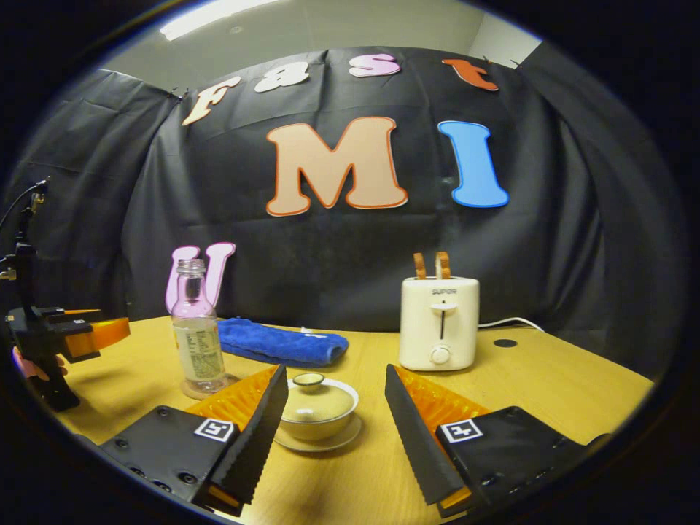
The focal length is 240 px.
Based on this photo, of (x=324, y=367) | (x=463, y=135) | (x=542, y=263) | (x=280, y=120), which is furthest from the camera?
(x=280, y=120)

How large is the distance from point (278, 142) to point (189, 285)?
61.5cm

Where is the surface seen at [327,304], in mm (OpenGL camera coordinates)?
(-64, -138, -667)

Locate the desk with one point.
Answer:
[531,379]

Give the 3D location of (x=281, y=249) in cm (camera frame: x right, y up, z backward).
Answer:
(-19.8, 4.5, -65.5)

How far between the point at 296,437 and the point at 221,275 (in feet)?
2.039

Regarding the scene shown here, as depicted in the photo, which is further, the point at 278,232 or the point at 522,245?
the point at 278,232

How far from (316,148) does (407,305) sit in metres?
0.566

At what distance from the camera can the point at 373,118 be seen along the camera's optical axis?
1.978 ft

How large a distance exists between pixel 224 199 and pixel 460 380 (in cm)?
84.0

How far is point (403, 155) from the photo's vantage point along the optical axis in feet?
1.948

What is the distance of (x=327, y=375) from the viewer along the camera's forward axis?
1.151 feet

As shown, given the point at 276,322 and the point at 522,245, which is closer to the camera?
the point at 522,245

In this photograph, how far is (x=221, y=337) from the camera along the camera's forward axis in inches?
16.86

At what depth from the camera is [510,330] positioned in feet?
1.686

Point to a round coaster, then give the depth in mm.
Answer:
(190, 391), 226 mm

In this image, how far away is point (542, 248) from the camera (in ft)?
1.587

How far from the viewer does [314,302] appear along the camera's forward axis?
0.670 m

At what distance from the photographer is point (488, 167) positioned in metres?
0.542
